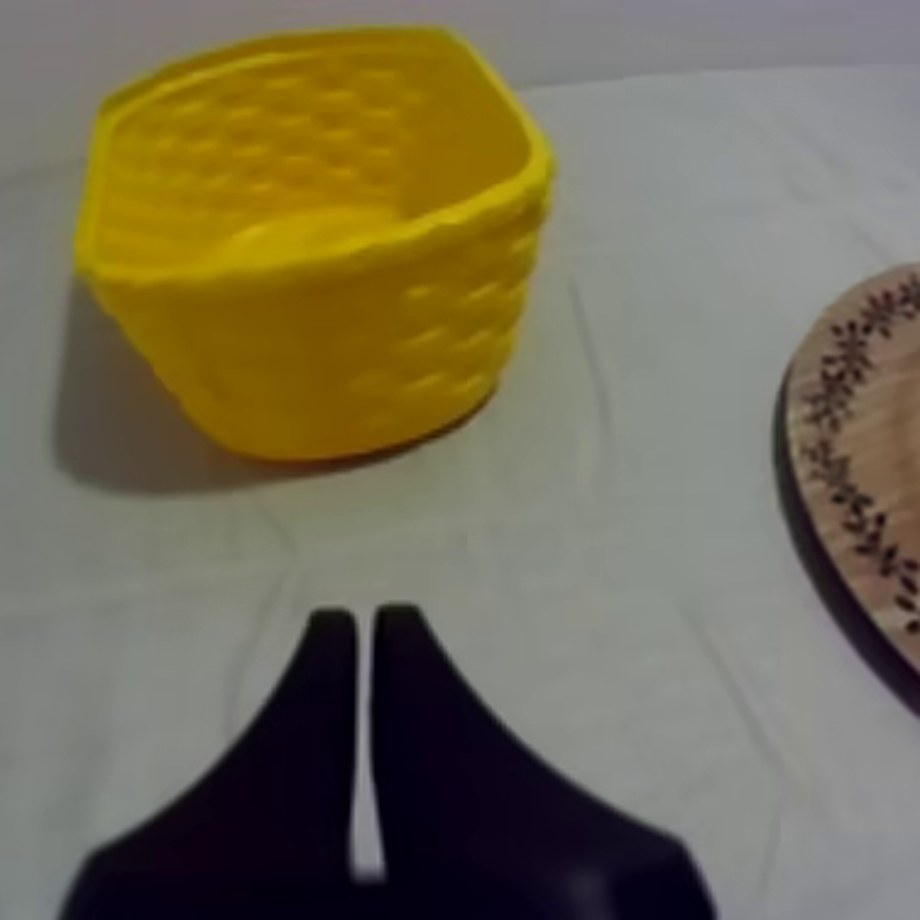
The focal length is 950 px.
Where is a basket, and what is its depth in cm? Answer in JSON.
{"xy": [311, 211], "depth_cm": 53.4}
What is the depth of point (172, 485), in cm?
41.8
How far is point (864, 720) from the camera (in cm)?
28.1
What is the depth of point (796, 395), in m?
0.381
